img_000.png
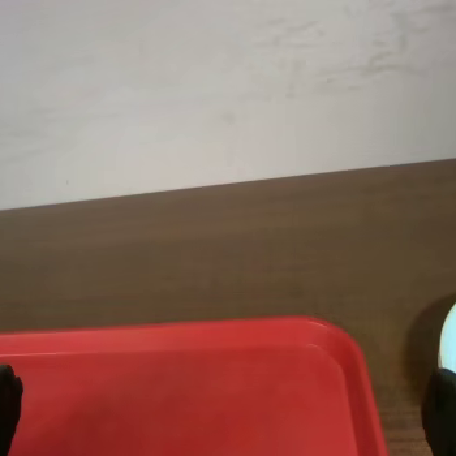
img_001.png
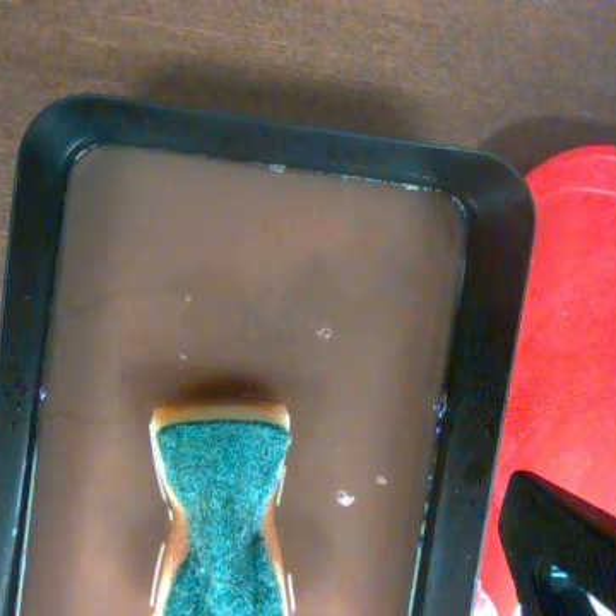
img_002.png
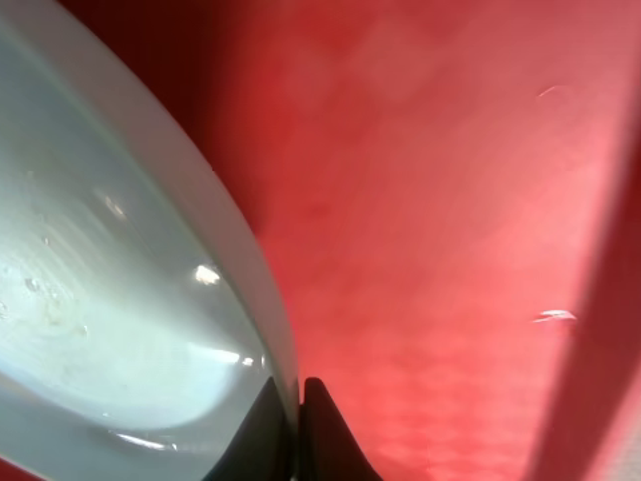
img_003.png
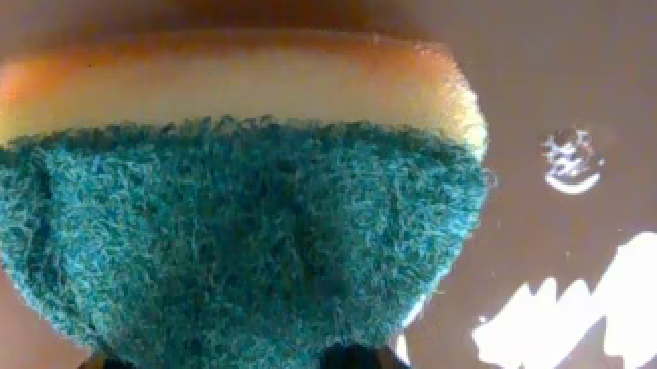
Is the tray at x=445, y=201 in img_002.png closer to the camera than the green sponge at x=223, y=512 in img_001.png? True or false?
True.
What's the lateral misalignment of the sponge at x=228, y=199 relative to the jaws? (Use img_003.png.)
Left 0.1 centimeters.
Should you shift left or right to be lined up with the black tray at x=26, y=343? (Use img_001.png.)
Left.
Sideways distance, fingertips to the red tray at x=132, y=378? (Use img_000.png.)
Left 6.8 centimeters.
